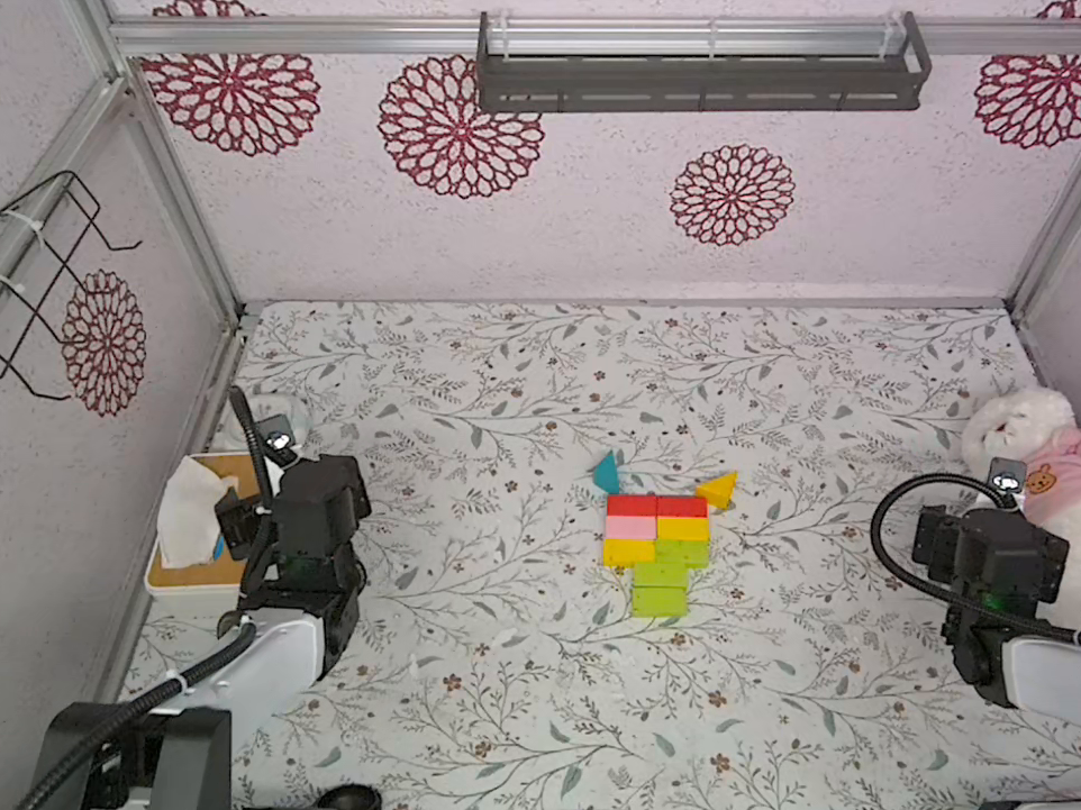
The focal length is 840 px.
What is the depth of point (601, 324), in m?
1.221
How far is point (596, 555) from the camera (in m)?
0.977
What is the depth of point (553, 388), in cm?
114.1
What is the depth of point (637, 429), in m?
1.099
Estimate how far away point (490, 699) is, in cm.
87.5
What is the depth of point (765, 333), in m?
1.209
